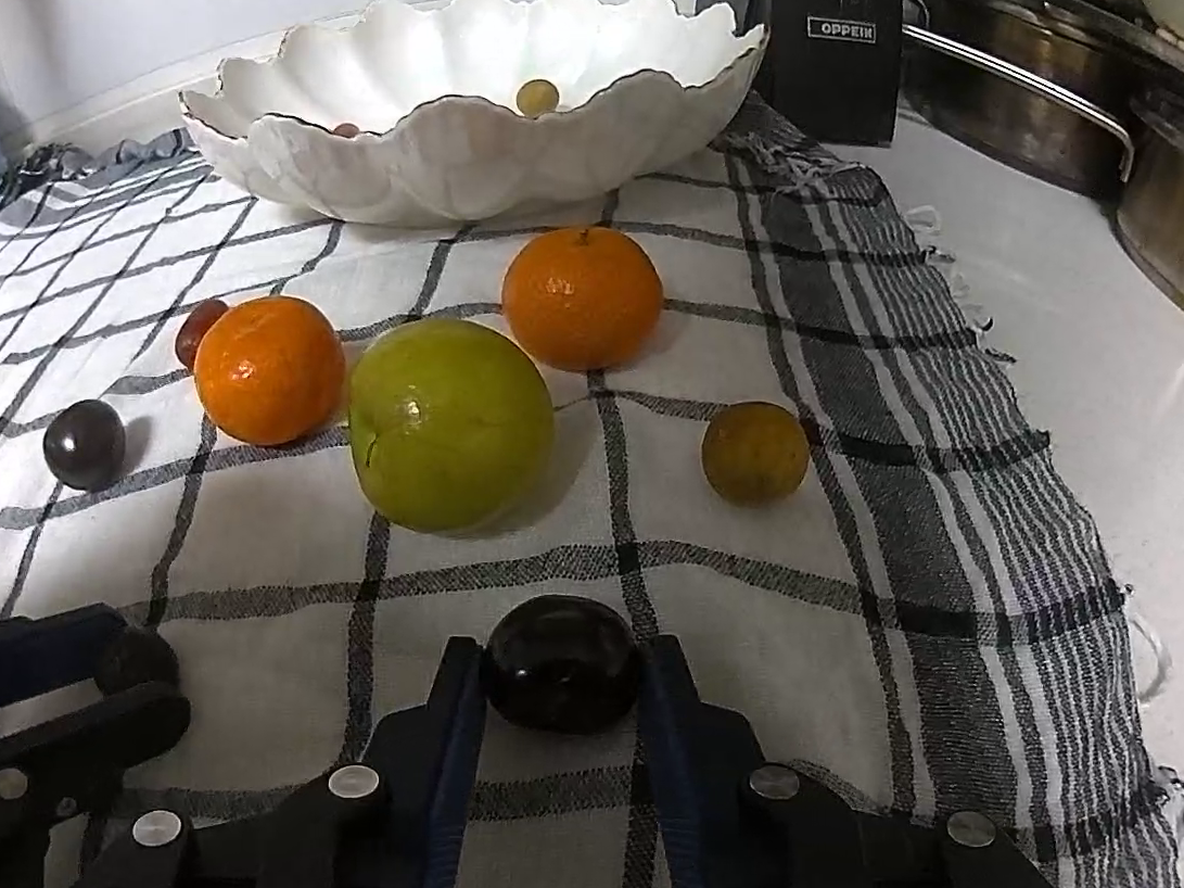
Between the green apple and the white scalloped bowl, the one that comes first in depth is the green apple.
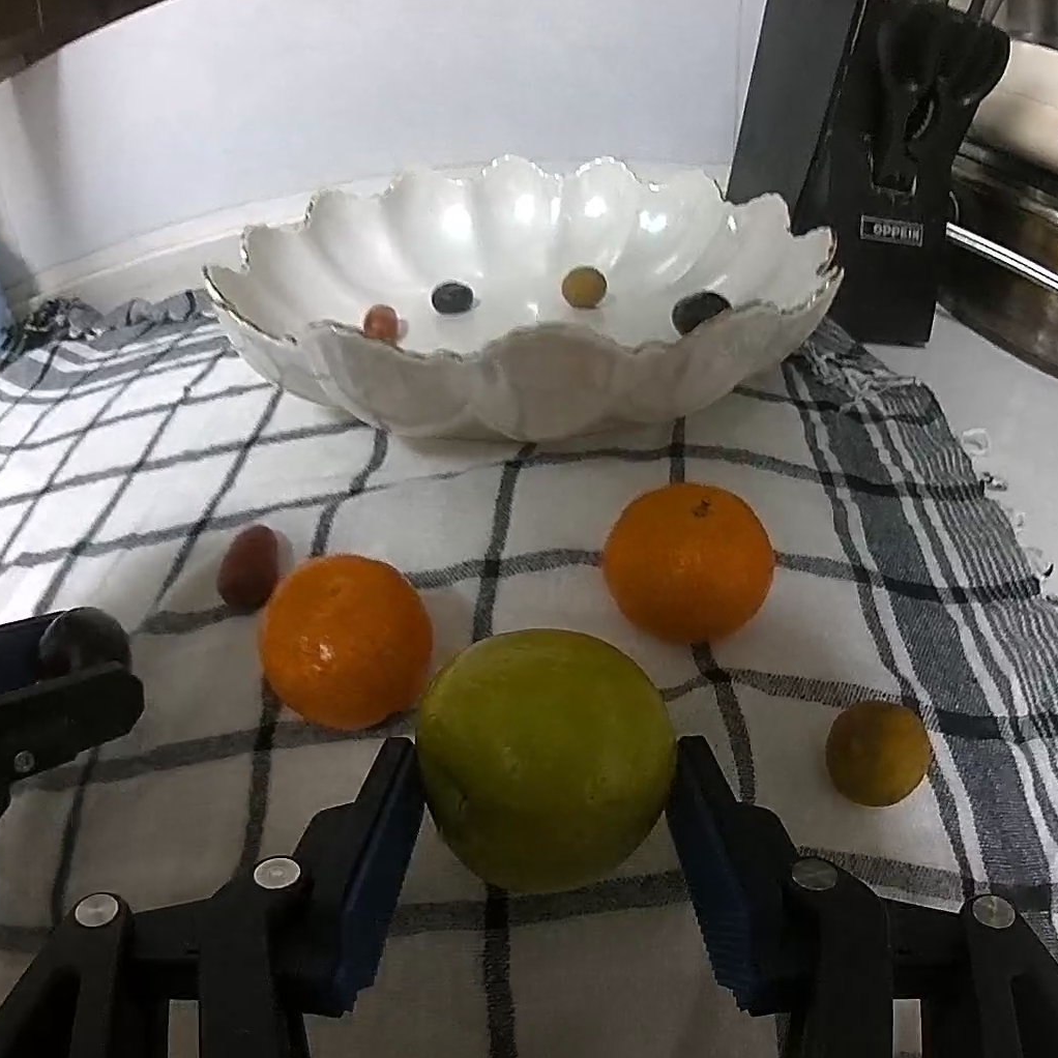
Between the white scalloped bowl and the checked cloth, the one that comes first in depth is the checked cloth.
